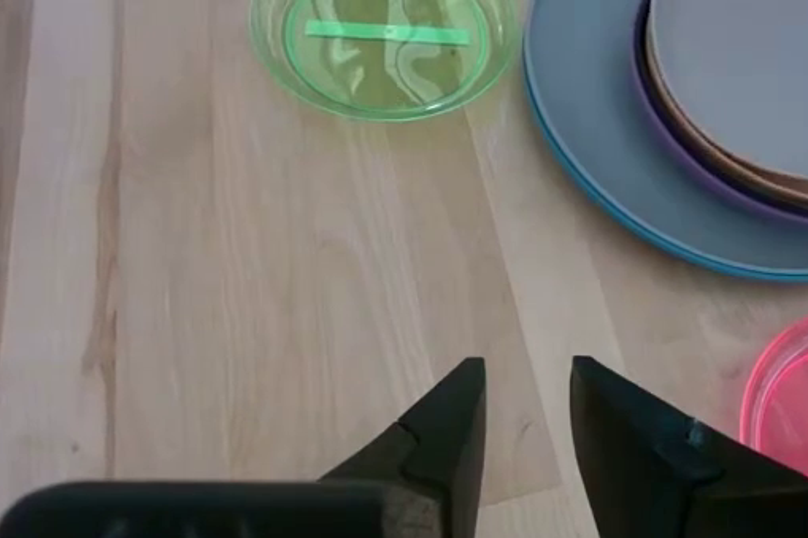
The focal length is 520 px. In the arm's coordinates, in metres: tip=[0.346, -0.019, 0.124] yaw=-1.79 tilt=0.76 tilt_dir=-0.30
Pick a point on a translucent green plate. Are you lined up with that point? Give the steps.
Translucent green plate: pixel (386, 61)
Where the gripper would land if it went straight down: (475, 445)
Gap right in the image ≈ -0.055 m
Gap up in the image ≈ 0.218 m
Image right, in the arm's axes = (cos(yaw), sin(yaw)) = (cos(-1.79), sin(-1.79)) = (-0.217, -0.976)
Image up, in the arm's axes = (-sin(yaw), cos(yaw)) = (0.976, -0.217)
Move = gap right × image right + gap up × image up = -0.055 × (-0.217, -0.976) + 0.218 × (0.976, -0.217) = (0.225, 0.006) m
New position = tip + move = (0.346, -0.019) + (0.225, 0.006) = (0.571, -0.013) m
Length of the move = √(0.225² + 0.006²) = 0.225 m
Lined up (within 0.02 m)? 0.225 ≥ 0.02, so no
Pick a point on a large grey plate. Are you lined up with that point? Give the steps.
Large grey plate: pixel (584, 96)
Where the gripper would land if it went straight down: (475, 445)
Gap right in the image ≈ 0.062 m
Gap up in the image ≈ 0.196 m
Image right, in the arm's axes = (cos(yaw), sin(yaw)) = (cos(-1.79), sin(-1.79)) = (-0.217, -0.976)
Image up, in the arm's axes = (-sin(yaw), cos(yaw)) = (0.976, -0.217)
Move = gap right × image right + gap up × image up = 0.062 × (-0.217, -0.976) + 0.196 × (0.976, -0.217) = (0.178, -0.103) m
New position = tip + move = (0.346, -0.019) + (0.178, -0.103) = (0.524, -0.122) m
Length of the move = √(0.178² + (-0.103)²) = 0.206 m
Lined up (within 0.02 m)? 0.206 ≥ 0.02, so no
